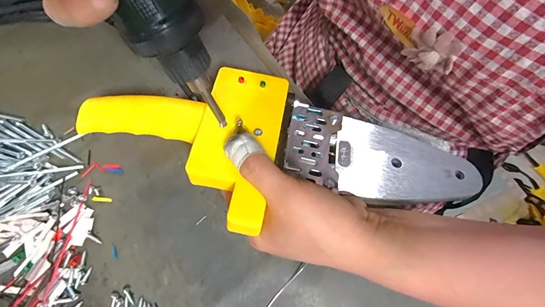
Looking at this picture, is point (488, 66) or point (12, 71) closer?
point (488, 66)

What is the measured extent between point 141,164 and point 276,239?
149 mm

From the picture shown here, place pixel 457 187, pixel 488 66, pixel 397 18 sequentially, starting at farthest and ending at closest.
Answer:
pixel 457 187, pixel 397 18, pixel 488 66

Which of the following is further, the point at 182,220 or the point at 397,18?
the point at 182,220

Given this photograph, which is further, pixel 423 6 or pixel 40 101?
pixel 40 101

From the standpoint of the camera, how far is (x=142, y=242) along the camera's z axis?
0.254 meters

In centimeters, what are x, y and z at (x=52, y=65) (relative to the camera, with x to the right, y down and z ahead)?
(-21.9, -8.8, 30.0)

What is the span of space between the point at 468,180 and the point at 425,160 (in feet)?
0.117

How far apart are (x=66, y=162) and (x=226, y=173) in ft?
0.554

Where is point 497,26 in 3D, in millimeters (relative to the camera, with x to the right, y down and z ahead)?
(121, -68, 162)

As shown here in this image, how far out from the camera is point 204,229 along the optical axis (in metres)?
0.254

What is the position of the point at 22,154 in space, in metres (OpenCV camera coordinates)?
(-0.223, 0.001, 0.268)

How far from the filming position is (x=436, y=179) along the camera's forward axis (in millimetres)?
237

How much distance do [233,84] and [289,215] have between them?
0.385ft

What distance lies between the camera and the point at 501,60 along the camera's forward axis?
0.554 feet

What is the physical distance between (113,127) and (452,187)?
0.881ft

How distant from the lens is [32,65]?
0.299 m

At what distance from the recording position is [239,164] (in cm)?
19.5

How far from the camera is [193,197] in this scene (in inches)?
10.31

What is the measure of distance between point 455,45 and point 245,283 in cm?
22.5

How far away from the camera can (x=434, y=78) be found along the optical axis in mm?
220

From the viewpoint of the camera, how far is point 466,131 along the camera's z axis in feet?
0.842

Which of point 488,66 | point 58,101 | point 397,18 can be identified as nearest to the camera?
point 488,66
